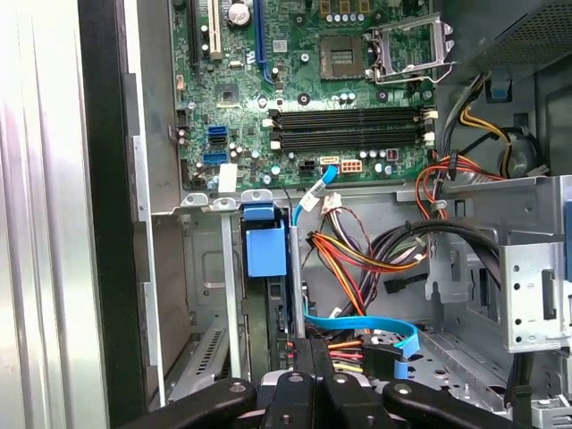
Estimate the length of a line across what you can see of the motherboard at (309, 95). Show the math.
True size ≈ 24.2 cm
Edges: (175, 95), (433, 95)
Apparent size = 433 - 175 = 258 px
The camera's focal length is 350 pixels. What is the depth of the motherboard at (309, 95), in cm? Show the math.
Distance from the camera = focal length · true size / apparent size = 350 · 24.2 / 258 = 32.8 cm
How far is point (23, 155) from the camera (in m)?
0.343
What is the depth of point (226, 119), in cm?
32.8
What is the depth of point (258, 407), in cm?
10.3
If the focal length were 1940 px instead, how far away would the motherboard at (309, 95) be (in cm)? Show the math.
Distance from the camera = focal length · true size / apparent size = 1940 · 24.2 / 258 = 182.0 cm
